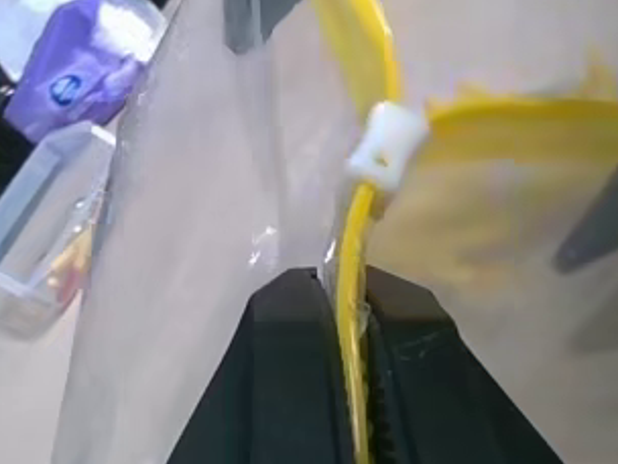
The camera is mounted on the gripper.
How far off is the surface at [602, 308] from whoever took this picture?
approx. 15.5 centimeters
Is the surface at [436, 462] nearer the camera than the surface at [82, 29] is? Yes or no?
yes
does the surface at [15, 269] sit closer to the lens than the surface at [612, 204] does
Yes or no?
no
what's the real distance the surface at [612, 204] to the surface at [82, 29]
approx. 45.2 centimeters
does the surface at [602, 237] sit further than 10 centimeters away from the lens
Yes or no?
yes
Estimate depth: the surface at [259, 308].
approx. 7.8 centimeters
